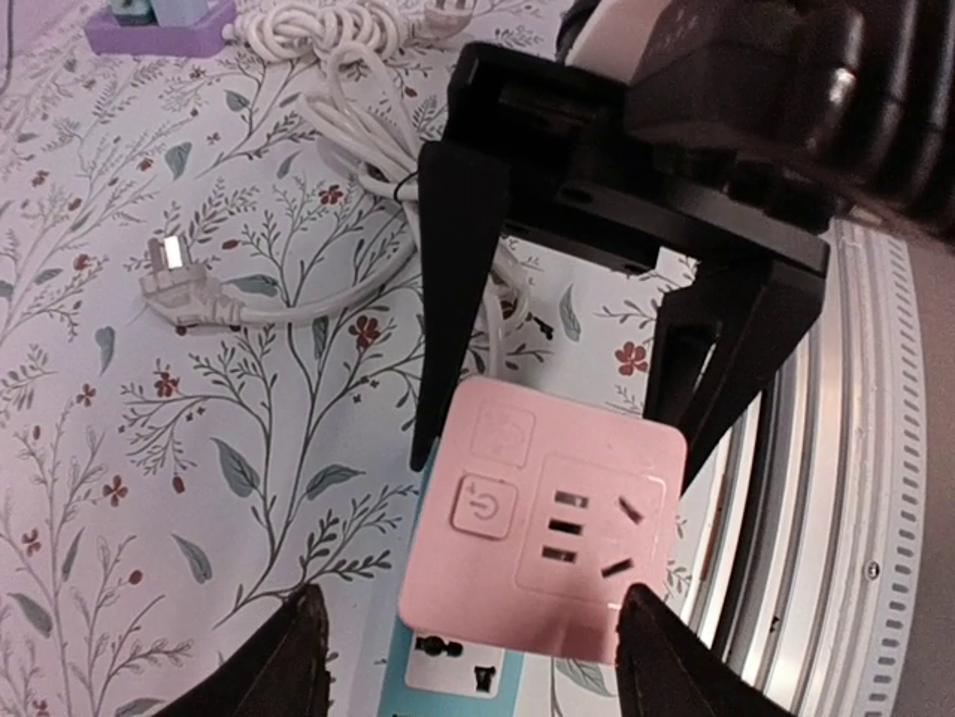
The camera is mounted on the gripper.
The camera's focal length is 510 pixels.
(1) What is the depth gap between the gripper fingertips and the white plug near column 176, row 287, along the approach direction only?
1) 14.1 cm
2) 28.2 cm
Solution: 1) 14.1 cm
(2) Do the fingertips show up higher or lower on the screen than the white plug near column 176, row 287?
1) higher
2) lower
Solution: 2) lower
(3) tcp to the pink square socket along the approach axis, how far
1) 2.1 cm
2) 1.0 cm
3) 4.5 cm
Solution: 1) 2.1 cm
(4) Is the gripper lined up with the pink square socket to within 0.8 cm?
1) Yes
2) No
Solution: 2) No
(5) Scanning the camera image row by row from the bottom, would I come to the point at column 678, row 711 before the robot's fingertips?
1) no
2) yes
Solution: 2) yes
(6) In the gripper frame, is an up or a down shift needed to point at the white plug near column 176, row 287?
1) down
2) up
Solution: 2) up
